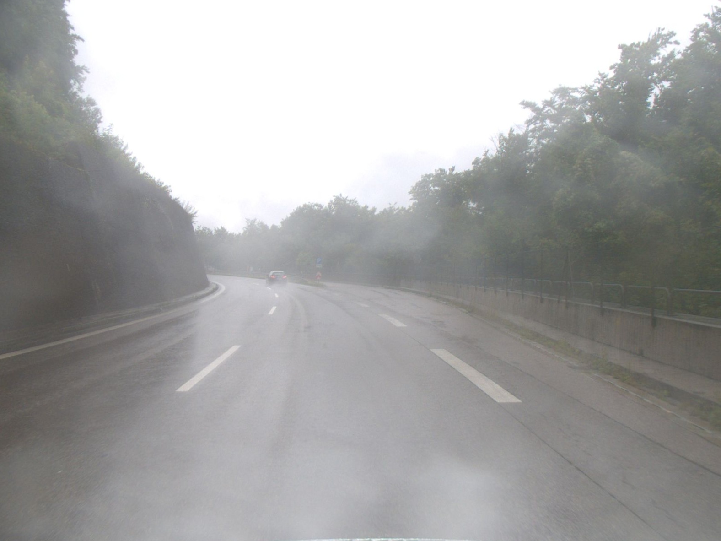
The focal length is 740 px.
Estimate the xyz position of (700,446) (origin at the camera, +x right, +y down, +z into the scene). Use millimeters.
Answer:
(2943, 1455, 6436)

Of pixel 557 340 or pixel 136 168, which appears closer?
pixel 557 340

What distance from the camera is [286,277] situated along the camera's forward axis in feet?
239

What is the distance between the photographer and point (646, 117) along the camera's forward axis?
45106 mm

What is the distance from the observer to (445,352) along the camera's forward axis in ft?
45.7

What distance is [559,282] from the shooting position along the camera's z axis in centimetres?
4095

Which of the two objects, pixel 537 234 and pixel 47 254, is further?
pixel 537 234

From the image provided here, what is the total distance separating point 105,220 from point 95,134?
5.54m

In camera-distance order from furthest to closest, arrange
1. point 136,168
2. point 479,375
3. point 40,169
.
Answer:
point 136,168
point 40,169
point 479,375

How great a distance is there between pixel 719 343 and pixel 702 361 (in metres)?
0.53

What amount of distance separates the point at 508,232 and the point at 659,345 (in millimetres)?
44759

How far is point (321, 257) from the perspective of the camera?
73594 mm

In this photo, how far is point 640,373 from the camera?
10.3 m

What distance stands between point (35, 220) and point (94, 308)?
13.6ft

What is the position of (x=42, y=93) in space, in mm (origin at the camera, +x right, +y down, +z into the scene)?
(-19330, -10269, 44680)

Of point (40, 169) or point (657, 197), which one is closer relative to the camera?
point (40, 169)

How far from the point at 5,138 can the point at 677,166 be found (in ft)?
73.8

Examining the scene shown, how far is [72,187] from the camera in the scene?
2495 cm

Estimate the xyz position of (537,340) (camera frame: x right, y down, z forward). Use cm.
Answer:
(393, 148, 1639)

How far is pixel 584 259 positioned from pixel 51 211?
1883cm

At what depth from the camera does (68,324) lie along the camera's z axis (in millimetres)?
19058

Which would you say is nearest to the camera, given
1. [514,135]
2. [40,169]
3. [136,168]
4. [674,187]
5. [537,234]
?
[40,169]

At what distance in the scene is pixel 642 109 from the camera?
42384 mm
